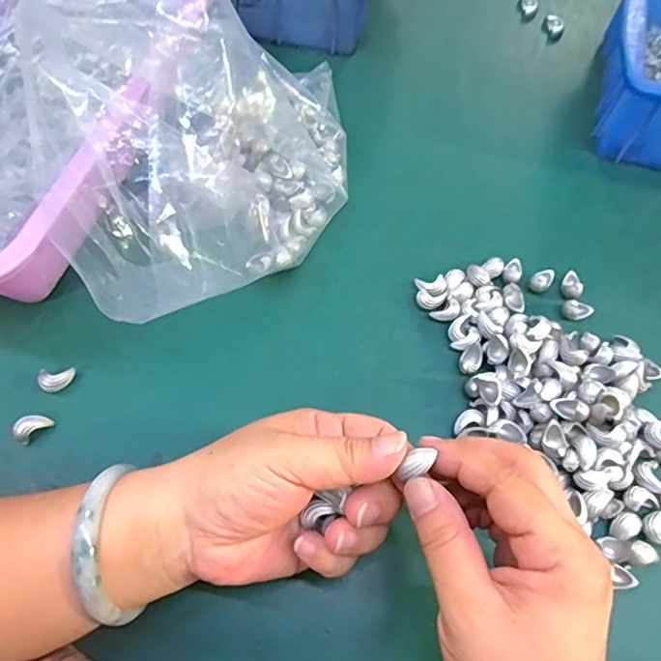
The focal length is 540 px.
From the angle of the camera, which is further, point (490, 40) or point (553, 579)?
point (490, 40)

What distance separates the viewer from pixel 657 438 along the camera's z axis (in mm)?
307

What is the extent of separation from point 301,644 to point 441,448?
132 mm

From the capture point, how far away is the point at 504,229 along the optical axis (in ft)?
1.282

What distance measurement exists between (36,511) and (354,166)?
299 mm

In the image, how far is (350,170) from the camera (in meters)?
0.399

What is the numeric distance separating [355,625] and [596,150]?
1.245 feet

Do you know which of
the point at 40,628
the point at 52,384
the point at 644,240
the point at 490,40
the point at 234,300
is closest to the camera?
the point at 40,628

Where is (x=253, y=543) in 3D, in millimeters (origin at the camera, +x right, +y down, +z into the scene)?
(-34, 93, 236)

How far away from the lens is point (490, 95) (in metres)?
0.455

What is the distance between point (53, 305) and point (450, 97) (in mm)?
346

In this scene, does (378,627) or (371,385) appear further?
(371,385)

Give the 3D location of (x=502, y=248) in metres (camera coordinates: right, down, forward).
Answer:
(0.122, -0.058, 0.382)

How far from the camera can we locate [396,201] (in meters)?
0.396

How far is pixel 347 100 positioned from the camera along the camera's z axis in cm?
43.3

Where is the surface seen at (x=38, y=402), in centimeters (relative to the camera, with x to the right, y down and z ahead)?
(-17.2, 4.2, 31.9)

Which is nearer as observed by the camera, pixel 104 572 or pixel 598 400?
pixel 104 572

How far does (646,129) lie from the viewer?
38.3cm

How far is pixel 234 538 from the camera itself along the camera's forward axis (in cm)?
23.0

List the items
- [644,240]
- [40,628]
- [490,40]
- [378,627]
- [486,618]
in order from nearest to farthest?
1. [486,618]
2. [40,628]
3. [378,627]
4. [644,240]
5. [490,40]

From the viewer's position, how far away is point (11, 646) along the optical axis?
8.78 inches

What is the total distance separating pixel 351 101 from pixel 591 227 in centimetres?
20.8

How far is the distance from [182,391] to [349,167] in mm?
202
